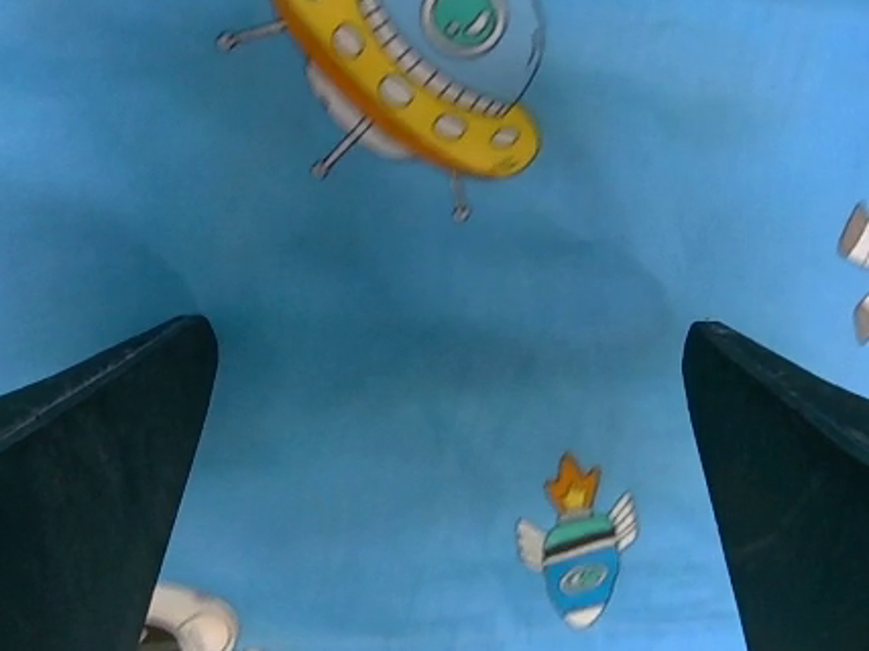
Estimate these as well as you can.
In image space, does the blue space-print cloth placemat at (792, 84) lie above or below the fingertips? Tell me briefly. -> The blue space-print cloth placemat at (792, 84) appears above the fingertips in the frame.
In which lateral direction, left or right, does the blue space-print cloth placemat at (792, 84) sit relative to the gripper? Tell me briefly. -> For the blue space-print cloth placemat, it's right.
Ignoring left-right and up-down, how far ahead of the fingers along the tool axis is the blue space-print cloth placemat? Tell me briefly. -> 4.2 centimetres or so.
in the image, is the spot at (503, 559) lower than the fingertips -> Yes.
